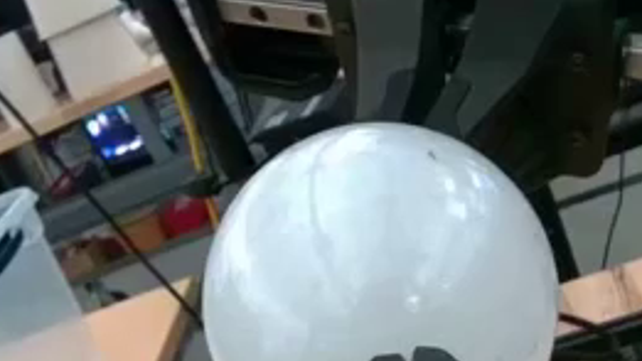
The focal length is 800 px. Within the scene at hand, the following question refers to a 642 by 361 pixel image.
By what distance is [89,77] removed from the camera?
2.31 metres

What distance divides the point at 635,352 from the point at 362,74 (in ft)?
1.95

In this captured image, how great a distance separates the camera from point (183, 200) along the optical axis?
2458 mm

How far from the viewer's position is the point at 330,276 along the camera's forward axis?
0.403 feet

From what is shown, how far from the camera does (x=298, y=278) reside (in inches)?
4.89

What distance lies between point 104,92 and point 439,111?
220.8cm

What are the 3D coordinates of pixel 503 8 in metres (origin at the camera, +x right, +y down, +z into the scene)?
(0.044, -0.041, 0.196)

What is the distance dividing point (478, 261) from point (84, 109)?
90.02 inches

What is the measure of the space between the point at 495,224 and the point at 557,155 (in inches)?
3.94

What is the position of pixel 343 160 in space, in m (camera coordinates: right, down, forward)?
(0.004, -0.003, 0.135)

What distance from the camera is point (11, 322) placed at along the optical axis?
89.0 cm

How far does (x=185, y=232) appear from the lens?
8.281 ft

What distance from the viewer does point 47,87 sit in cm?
239.2

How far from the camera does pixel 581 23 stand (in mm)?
192

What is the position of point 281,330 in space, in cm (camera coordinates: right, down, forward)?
(-0.6, 2.4, 12.4)

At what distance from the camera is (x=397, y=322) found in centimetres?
11.9
